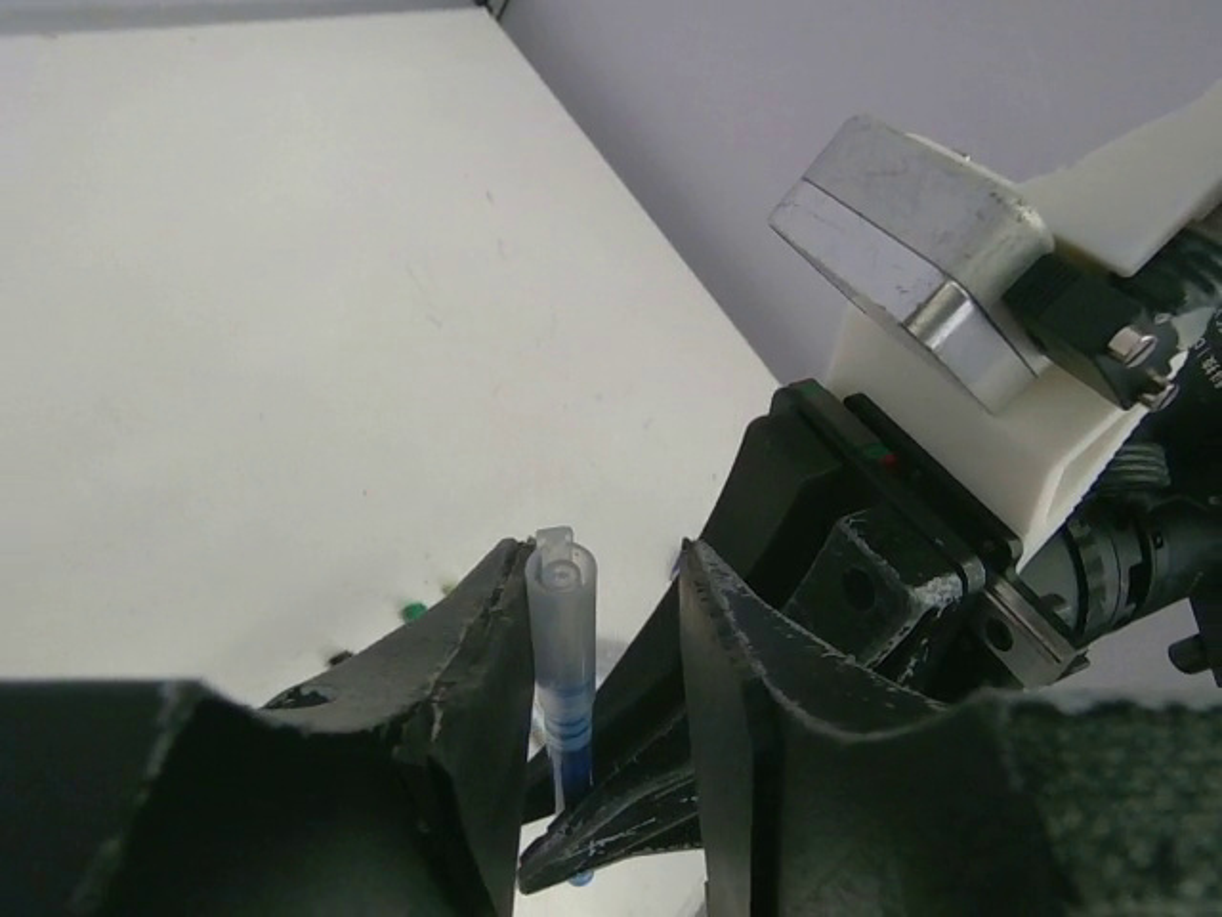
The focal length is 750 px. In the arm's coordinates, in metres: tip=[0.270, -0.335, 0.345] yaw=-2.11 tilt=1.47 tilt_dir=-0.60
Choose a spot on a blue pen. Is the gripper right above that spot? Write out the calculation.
Blue pen: at (562, 572)
Where the gripper would land: (290, 787)
Error right in the picture ≈ -0.016 m (measured in the arm's xy plane; from this camera angle, the point appears right of the landing spot)
Error up in the picture ≈ -0.012 m (measured in the arm's xy plane; from this camera angle, the point appears above the landing spot)
Picture right, in the arm's axes = (cos(yaw), sin(yaw)) = (cos(-2.11), sin(-2.11)) = (-0.513, -0.858)
Picture up, in the arm's axes = (-sin(yaw), cos(yaw)) = (0.858, -0.513)
Move = error right × picture right + error up × picture up = -0.016 × (-0.513, -0.858) + (-0.012) × (0.858, -0.513) = (-0.002, 0.020) m
New position = tip + move = (0.270, -0.335) + (-0.002, 0.020) = (0.268, -0.315) m
Distance to move = √((-0.002)² + 0.020²) = 0.02010 m
Lined up (within 0.02 m)? 0.02010 ≥ 0.02, so no
